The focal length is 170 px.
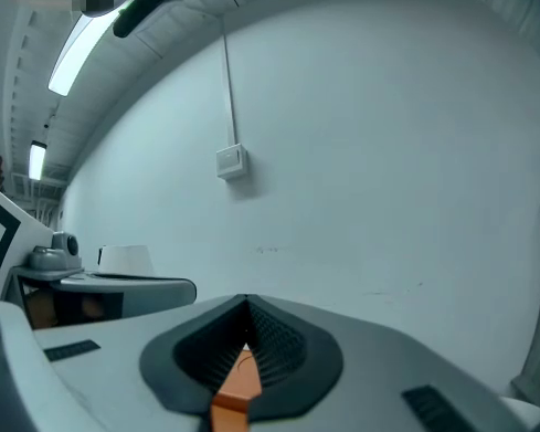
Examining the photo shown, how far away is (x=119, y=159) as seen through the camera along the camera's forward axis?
77.5cm

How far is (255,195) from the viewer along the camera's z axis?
45.8cm

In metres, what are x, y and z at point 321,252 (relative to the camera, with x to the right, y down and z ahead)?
(0.124, 0.086, 0.392)

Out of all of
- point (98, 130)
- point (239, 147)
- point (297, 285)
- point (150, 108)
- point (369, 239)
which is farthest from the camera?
point (98, 130)

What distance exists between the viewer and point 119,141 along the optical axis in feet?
2.672

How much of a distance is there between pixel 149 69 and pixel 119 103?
442 mm

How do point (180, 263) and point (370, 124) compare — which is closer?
point (370, 124)

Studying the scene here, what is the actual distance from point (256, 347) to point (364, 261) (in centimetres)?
35.5

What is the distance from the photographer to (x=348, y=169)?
15.34 inches

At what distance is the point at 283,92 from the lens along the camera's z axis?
0.463 meters

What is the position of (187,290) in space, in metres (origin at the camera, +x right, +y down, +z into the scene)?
(-0.069, 0.064, 0.125)

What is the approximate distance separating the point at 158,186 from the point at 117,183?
1.539ft

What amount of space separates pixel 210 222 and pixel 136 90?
1371 millimetres

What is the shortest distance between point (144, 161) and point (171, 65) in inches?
27.71

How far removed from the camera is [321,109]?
421 millimetres

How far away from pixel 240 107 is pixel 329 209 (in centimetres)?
44.4

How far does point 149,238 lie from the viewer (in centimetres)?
59.1

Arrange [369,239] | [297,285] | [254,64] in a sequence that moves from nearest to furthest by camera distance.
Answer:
1. [369,239]
2. [297,285]
3. [254,64]

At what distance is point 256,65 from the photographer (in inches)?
19.99

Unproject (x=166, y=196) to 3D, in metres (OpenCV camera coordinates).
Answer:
(-0.406, -0.078, 0.577)

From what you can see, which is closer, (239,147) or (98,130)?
(239,147)

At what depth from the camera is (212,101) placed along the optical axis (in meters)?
0.553

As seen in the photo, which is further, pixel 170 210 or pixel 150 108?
pixel 150 108
